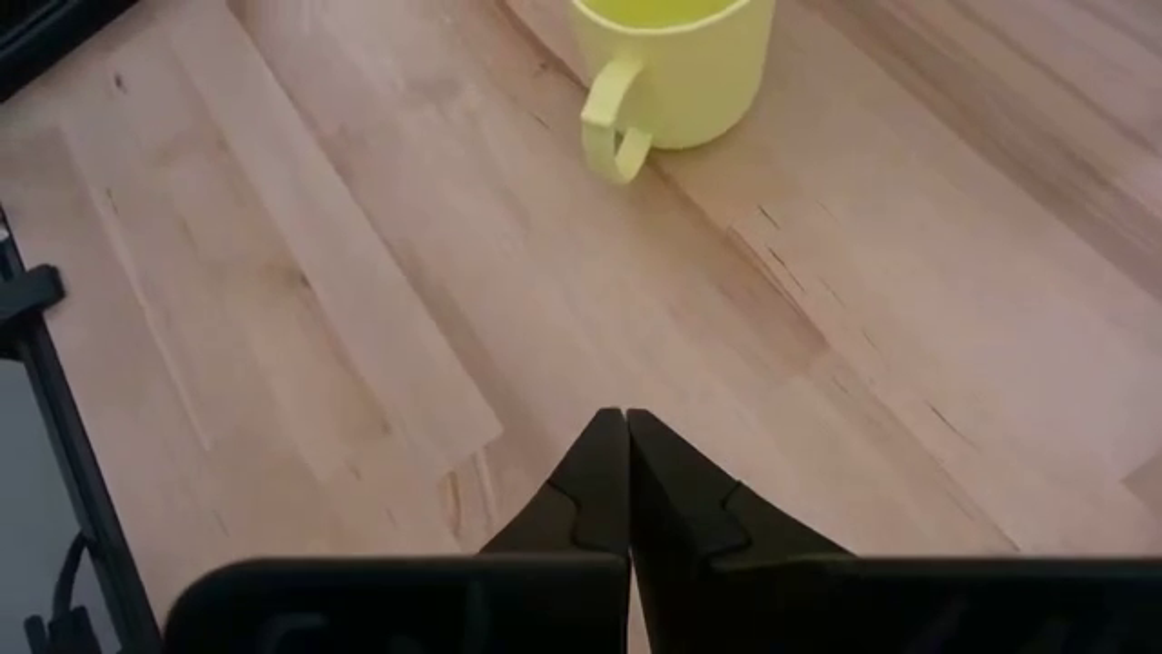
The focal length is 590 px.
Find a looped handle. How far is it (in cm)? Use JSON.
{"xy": [614, 160], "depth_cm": 24.4}
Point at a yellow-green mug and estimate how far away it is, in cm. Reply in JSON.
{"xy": [676, 51], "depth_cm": 22.2}
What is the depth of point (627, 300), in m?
0.28
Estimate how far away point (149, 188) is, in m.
0.36
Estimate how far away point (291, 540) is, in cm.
28.6
